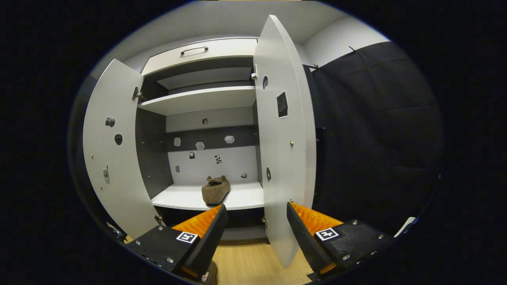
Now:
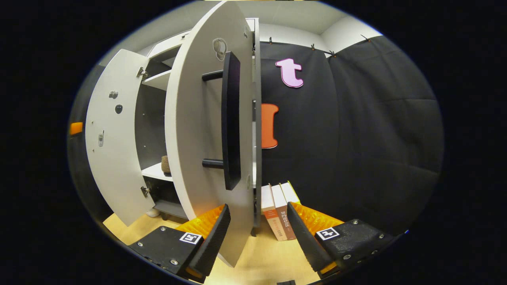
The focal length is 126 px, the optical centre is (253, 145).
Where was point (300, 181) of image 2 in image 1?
hidden
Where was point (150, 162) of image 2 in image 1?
[156, 191]
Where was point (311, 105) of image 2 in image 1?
hidden
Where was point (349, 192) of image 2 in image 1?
[341, 194]
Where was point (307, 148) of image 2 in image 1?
hidden
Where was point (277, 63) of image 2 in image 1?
hidden
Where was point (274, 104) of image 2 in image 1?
hidden
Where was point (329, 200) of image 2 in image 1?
[323, 203]
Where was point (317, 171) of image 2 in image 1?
hidden
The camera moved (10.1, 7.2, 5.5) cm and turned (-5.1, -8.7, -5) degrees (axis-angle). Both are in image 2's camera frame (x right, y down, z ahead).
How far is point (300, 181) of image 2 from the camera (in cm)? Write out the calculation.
In image 1: hidden, so can't triangulate
Depth by eye ≈ 83.7 cm
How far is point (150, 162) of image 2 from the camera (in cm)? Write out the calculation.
In image 1: (156, 191)
Lens distortion: too large to triangulate
Depth by eye ≈ 46.1 cm
